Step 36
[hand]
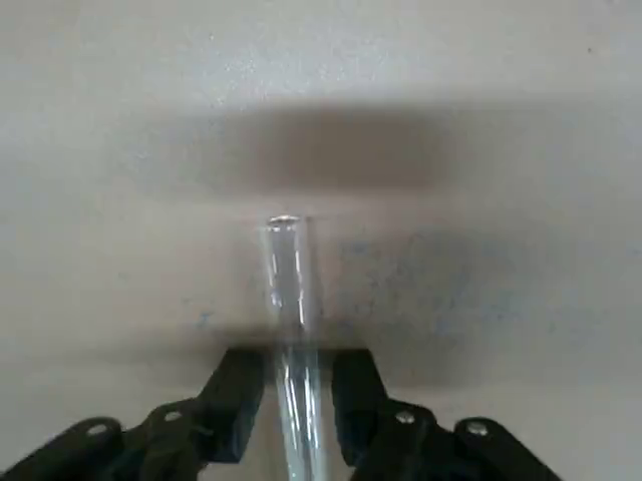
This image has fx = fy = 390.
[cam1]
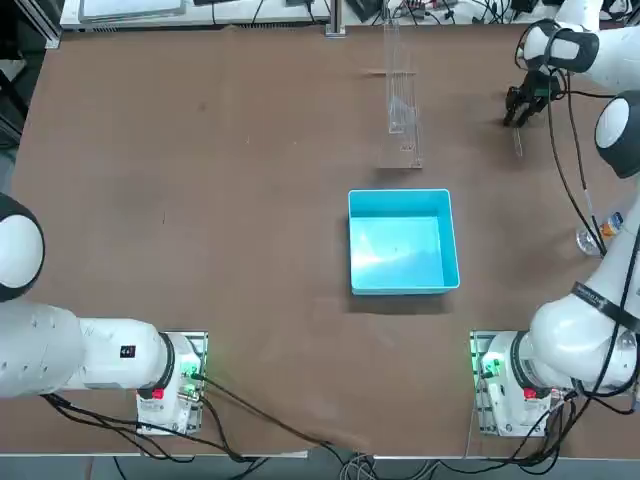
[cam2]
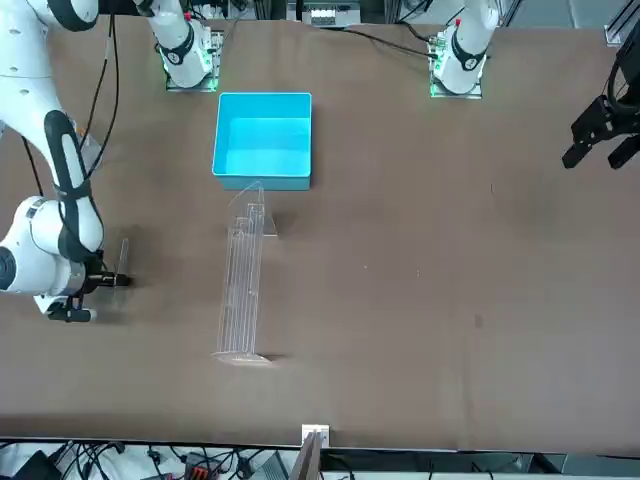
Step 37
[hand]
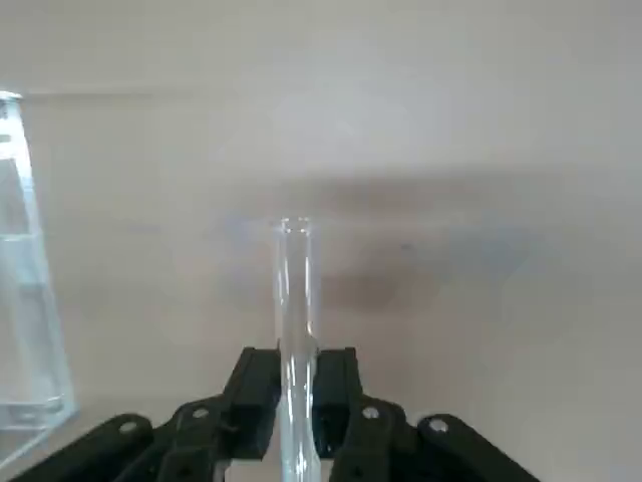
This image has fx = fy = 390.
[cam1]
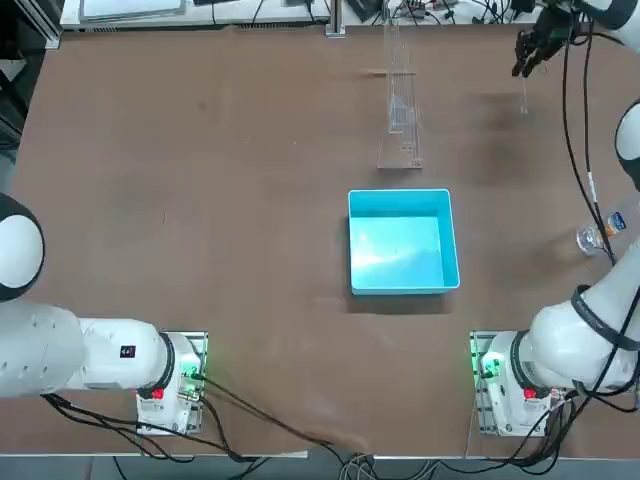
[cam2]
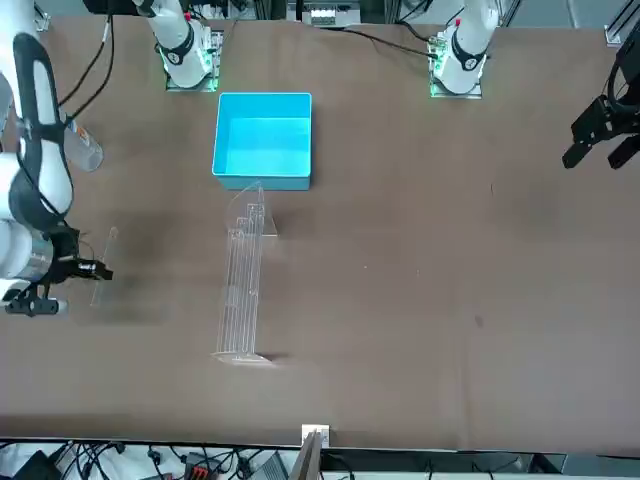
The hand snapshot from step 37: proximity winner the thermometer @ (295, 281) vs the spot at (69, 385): the thermometer @ (295, 281)
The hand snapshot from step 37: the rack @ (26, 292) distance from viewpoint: 38.0 cm
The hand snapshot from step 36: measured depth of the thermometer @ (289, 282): 15.5 cm
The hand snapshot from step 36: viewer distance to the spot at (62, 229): 15.4 cm
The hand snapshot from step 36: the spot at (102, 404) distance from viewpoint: 17.8 cm
